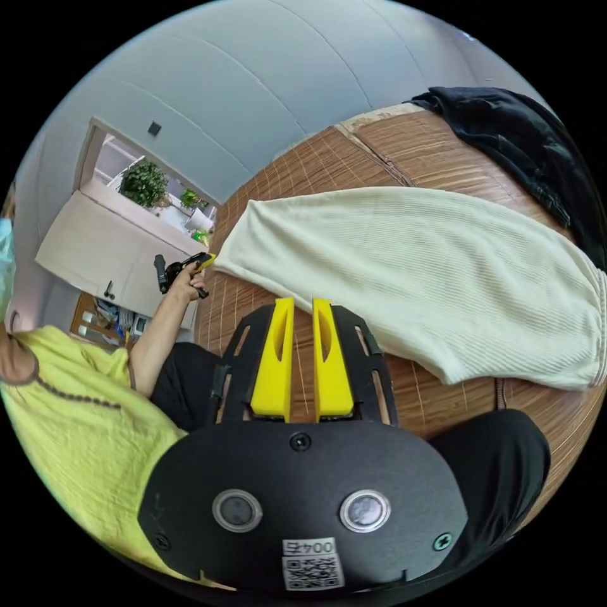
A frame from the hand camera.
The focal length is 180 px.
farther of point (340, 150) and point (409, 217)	point (340, 150)
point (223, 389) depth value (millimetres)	65
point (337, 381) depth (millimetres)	68
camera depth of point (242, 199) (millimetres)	630
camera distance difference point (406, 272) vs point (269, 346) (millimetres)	149
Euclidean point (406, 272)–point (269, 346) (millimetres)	234
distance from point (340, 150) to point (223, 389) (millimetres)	677
